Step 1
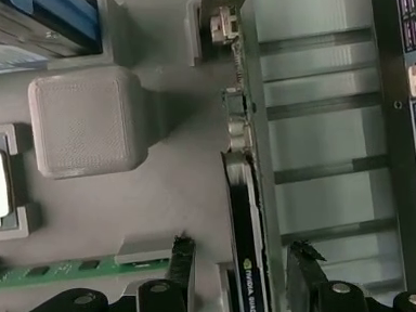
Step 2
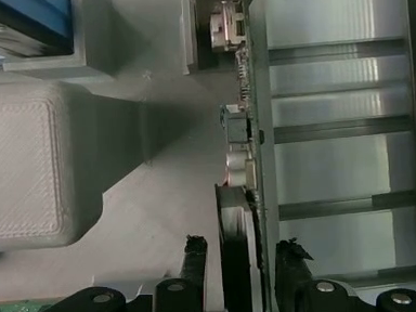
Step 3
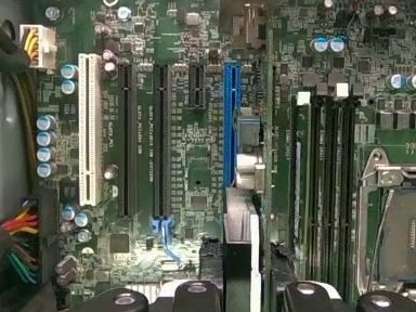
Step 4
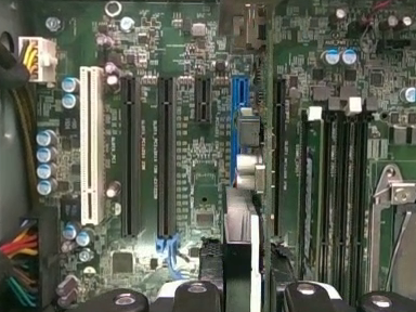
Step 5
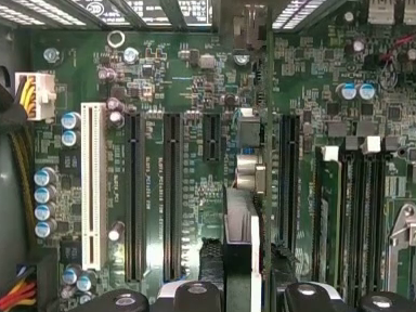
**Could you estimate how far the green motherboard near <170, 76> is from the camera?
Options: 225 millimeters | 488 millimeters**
225 millimeters

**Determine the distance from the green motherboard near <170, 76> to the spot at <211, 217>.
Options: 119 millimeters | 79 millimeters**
79 millimeters

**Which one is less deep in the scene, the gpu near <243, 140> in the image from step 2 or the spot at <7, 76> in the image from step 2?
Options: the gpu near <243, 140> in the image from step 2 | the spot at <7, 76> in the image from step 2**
the gpu near <243, 140> in the image from step 2

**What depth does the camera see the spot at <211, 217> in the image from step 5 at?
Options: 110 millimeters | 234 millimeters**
234 millimeters

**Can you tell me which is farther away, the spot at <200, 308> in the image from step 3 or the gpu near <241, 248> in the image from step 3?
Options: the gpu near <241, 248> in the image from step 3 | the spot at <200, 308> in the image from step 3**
the gpu near <241, 248> in the image from step 3

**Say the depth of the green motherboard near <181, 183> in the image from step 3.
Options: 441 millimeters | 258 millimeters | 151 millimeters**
258 millimeters

